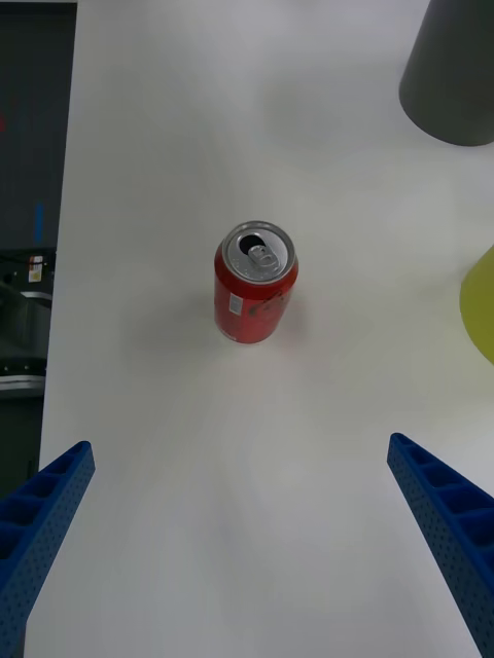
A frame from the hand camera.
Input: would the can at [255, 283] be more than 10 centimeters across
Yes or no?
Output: no
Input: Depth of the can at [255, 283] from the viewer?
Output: 29.6 centimeters
